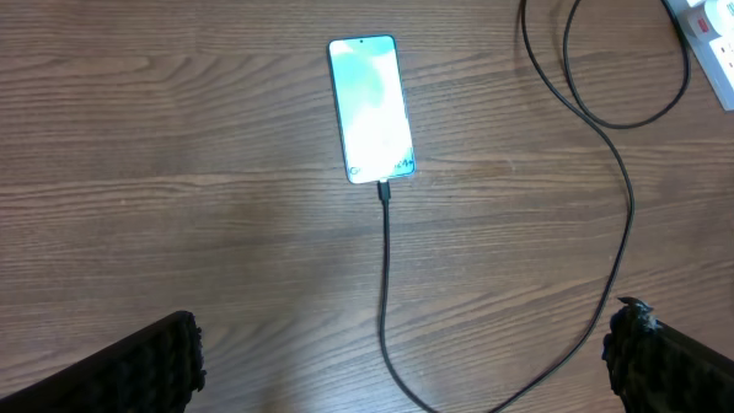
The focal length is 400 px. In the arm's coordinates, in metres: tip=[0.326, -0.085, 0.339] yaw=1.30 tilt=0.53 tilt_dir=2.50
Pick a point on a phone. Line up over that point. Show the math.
Phone: pixel (363, 57)
Going straight down, the gripper lands at: (324, 232)
Error right in the picture ≈ 0.038 m
Error up in the picture ≈ 0.193 m
Picture right, in the arm's axes = (cos(yaw), sin(yaw)) = (cos(1.30), sin(1.30)) = (0.267, 0.964)
Picture up, in the arm's axes = (-sin(yaw), cos(yaw)) = (-0.964, 0.267)
Move = error right · picture right + error up · picture up = 0.038 · (0.267, 0.964) + 0.193 · (-0.964, 0.267) = (-0.176, 0.088) m
Goal = tip + move = (0.326, -0.085) + (-0.176, 0.088) = (0.150, 0.003) m
Distance to move = √((-0.176)² + 0.088²) = 0.197 m
Lined up before the move (within 0.02 m)? 0.197 ≥ 0.02, so no
